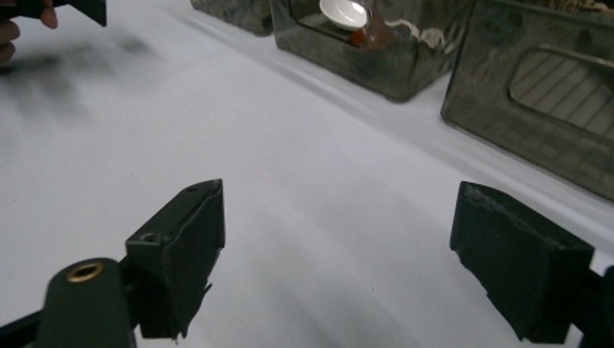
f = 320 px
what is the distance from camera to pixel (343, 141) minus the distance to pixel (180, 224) It's 13.3 cm farther away.
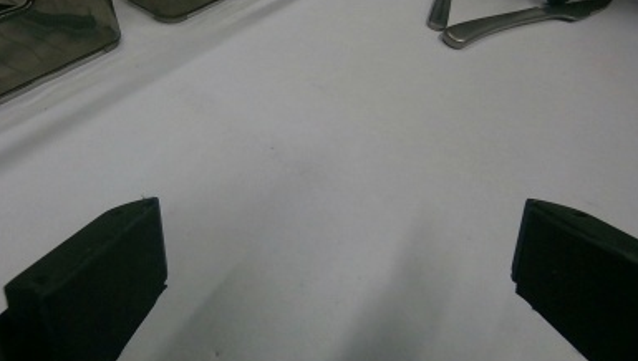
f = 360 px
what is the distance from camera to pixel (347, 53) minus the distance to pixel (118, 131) It's 6.5 cm farther away.
